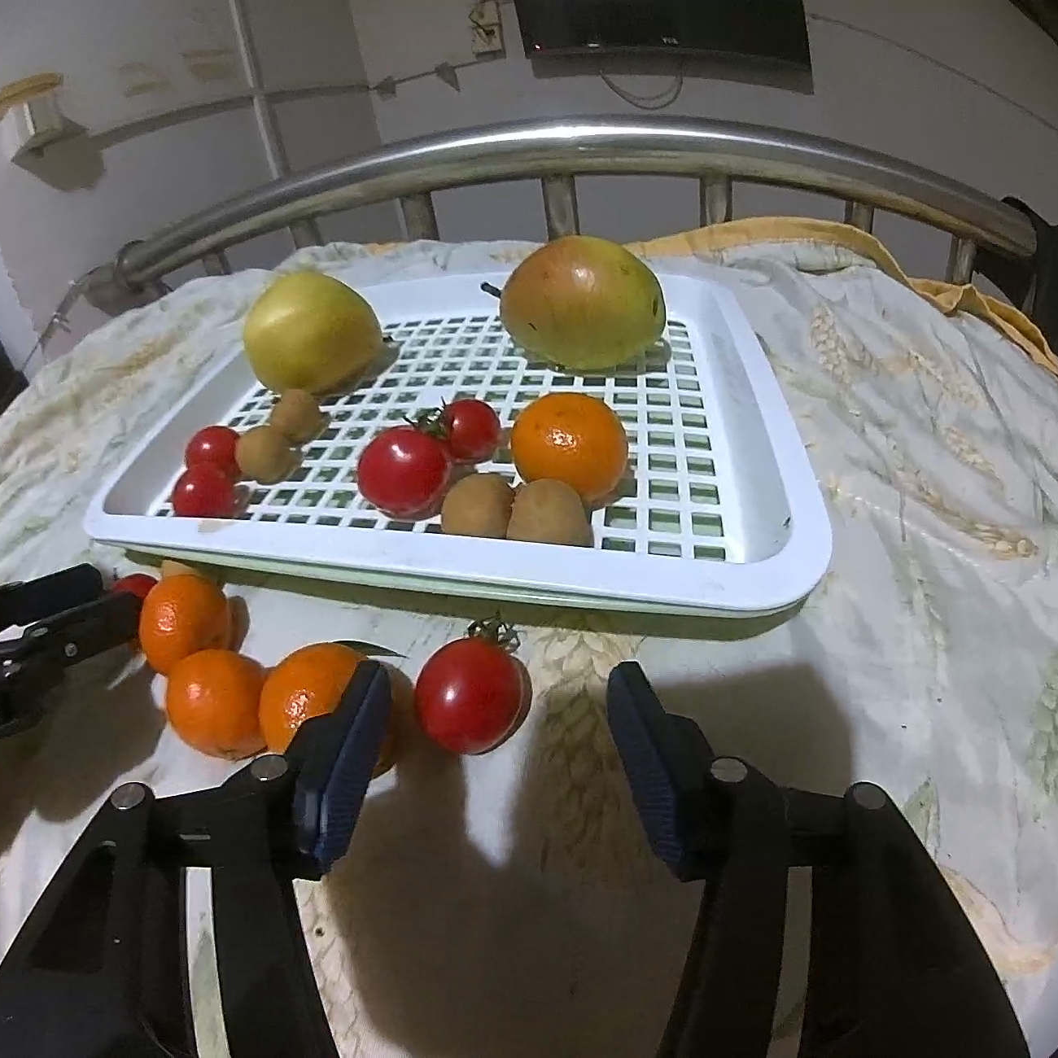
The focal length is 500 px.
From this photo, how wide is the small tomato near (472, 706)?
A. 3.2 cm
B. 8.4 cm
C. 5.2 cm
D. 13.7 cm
A.
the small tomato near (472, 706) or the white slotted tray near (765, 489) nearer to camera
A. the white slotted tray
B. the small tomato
B.
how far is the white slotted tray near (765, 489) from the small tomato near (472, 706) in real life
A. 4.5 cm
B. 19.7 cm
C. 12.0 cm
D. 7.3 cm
C.
